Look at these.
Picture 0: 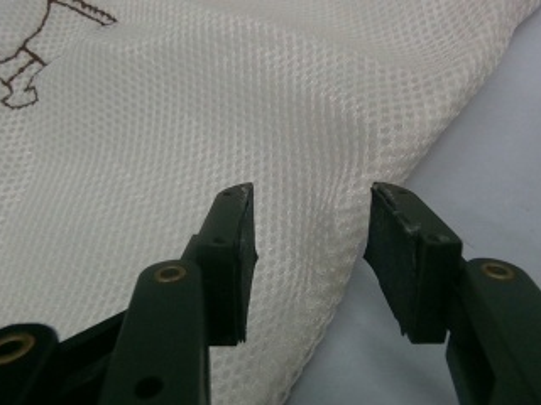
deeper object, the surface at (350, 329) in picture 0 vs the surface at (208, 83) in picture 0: the surface at (208, 83) in picture 0
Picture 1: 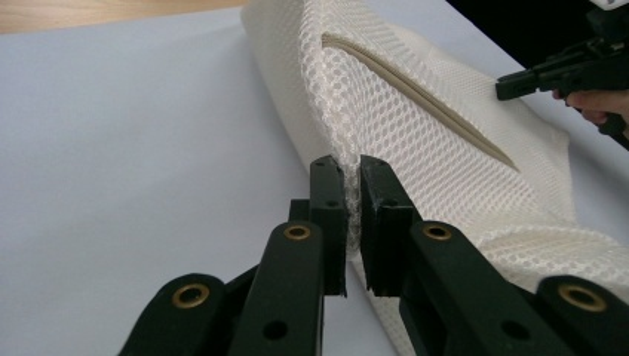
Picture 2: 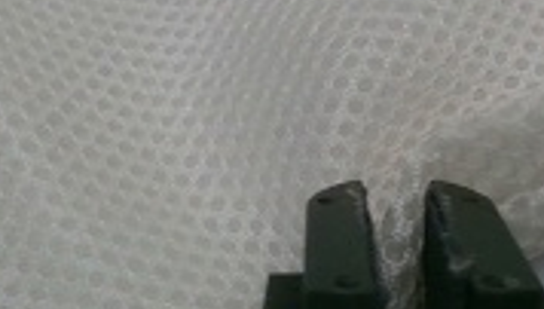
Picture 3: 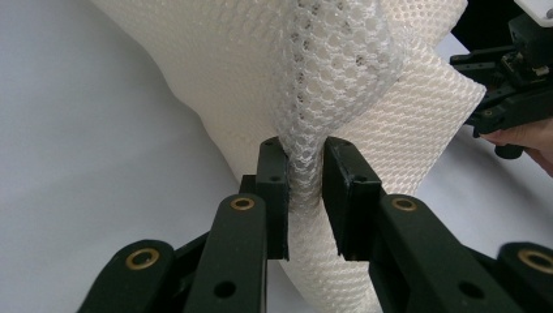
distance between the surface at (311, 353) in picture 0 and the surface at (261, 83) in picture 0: 10 cm
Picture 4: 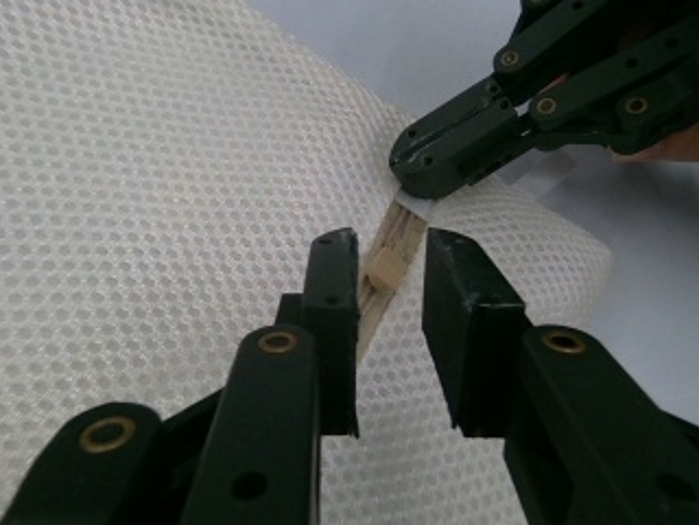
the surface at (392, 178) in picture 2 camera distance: 11 cm
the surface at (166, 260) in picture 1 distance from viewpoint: 19 cm
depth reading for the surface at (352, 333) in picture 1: 20 cm
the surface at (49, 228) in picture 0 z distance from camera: 16 cm
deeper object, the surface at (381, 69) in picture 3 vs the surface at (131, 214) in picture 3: the surface at (131, 214) in picture 3
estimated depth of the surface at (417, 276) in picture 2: 10 cm
